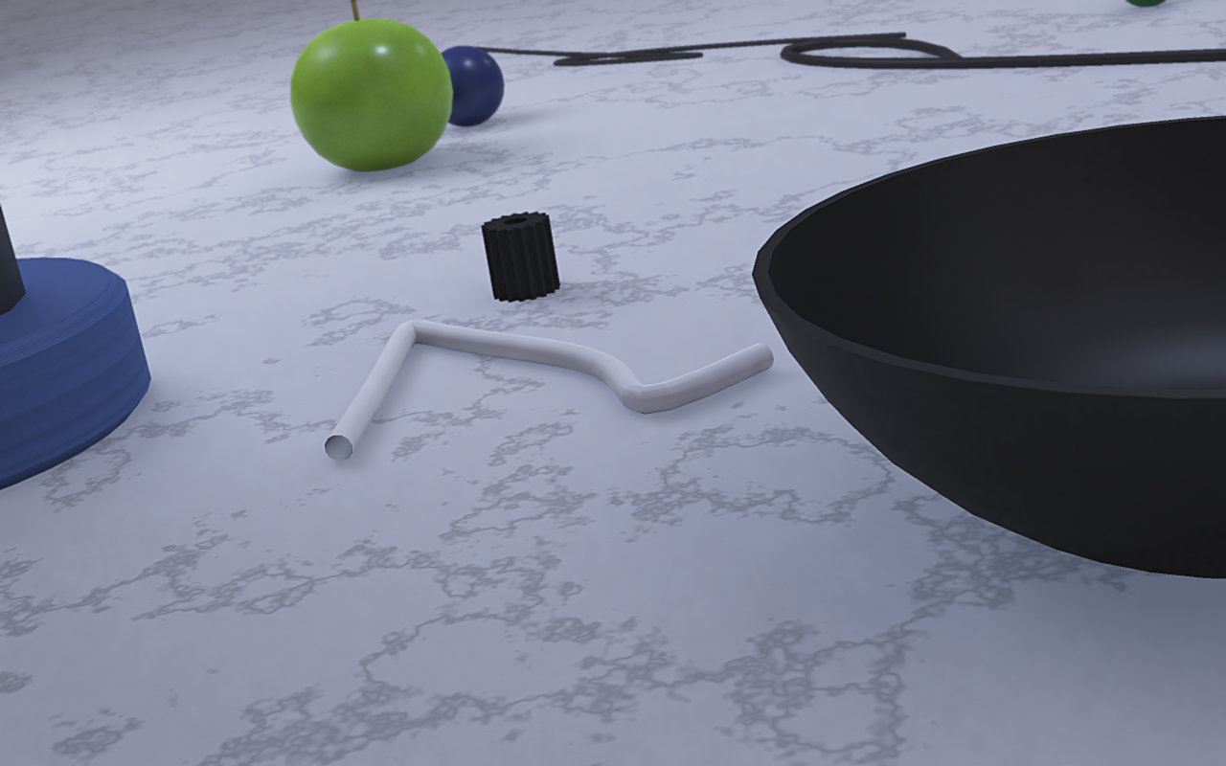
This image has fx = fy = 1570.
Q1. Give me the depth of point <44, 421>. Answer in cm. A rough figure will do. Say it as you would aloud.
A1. Thirty-nine centimetres

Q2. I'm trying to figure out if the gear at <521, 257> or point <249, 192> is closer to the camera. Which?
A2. The gear at <521, 257>

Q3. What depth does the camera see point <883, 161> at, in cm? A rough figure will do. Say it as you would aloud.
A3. Fifty-nine centimetres

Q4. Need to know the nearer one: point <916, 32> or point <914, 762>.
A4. Point <914, 762>

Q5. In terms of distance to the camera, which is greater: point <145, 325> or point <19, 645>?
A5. Point <145, 325>

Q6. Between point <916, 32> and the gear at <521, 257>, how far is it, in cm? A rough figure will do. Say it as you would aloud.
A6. Forty-six centimetres

